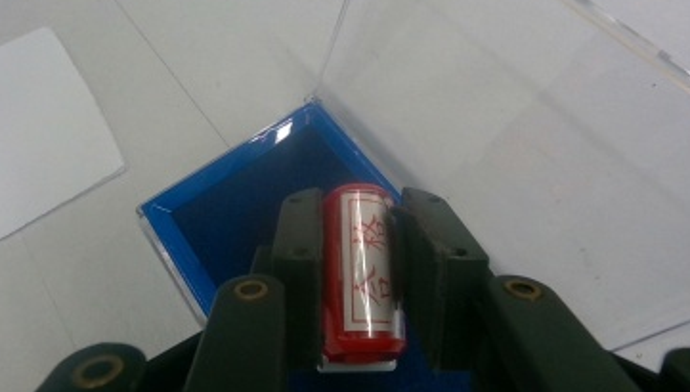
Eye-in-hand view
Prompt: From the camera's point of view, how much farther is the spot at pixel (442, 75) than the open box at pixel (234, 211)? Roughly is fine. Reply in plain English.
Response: The spot at pixel (442, 75) is farther by 49 mm.

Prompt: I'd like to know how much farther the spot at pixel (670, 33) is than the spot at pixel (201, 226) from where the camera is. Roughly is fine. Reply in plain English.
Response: 67 mm.

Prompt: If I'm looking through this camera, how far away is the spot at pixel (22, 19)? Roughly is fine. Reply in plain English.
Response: Somewhere near 215 mm.

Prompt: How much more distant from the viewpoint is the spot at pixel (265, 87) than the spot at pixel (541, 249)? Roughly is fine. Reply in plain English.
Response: 31 mm more distance.

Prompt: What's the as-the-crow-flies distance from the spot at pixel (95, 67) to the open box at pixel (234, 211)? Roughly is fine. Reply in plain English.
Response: approx 119 mm

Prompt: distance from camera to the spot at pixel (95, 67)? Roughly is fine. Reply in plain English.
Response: Its depth is about 202 mm.

